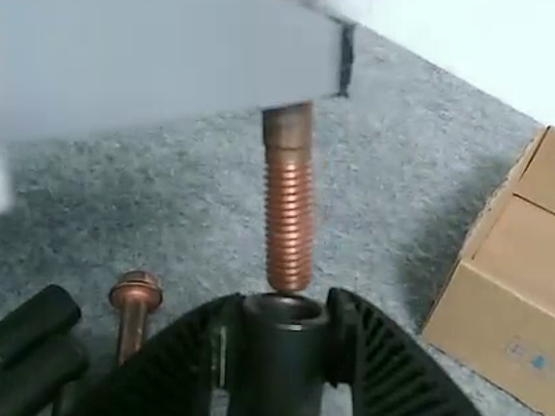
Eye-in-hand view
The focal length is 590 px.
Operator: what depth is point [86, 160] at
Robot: Approximately 29.4 cm.
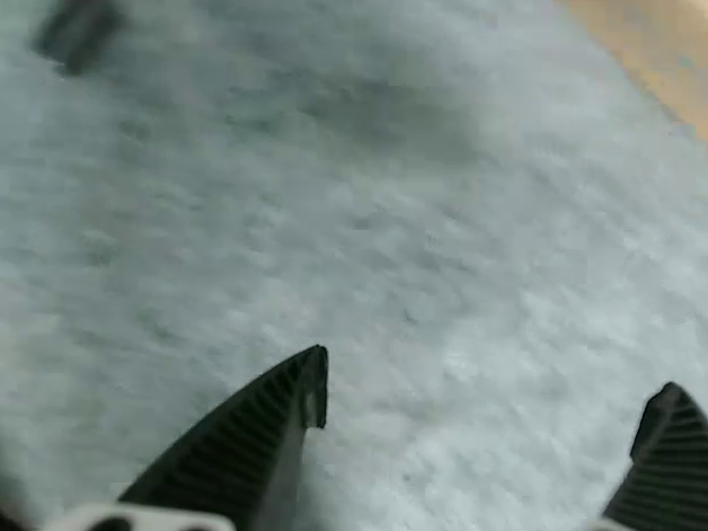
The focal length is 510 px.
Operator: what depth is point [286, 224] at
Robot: Approximately 20.7 cm.
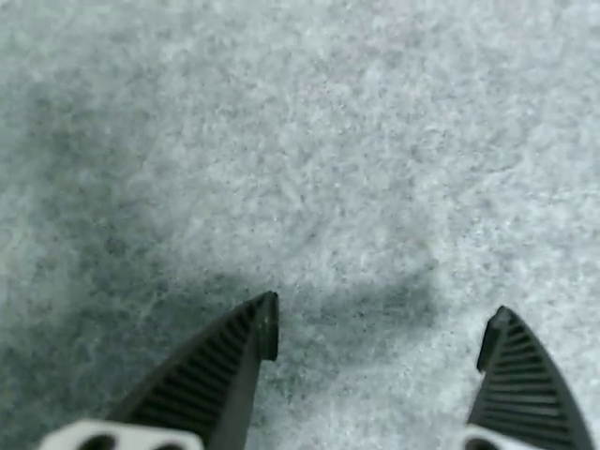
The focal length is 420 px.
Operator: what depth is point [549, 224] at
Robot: Approximately 13.7 cm.
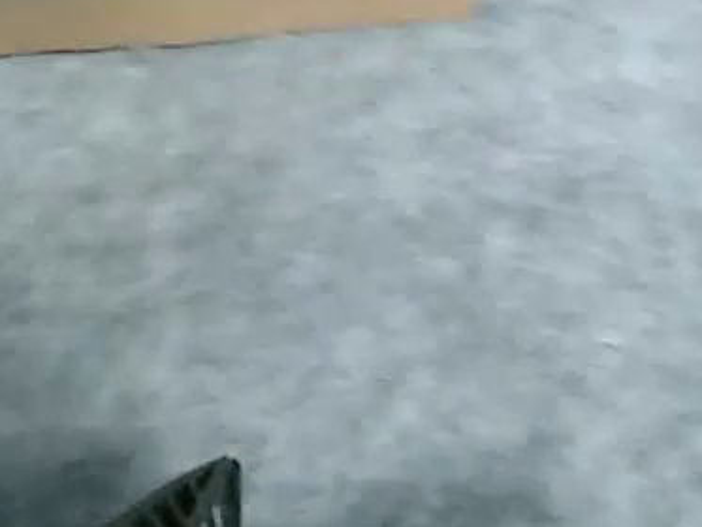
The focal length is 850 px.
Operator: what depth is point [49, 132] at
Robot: Approximately 19.9 cm.
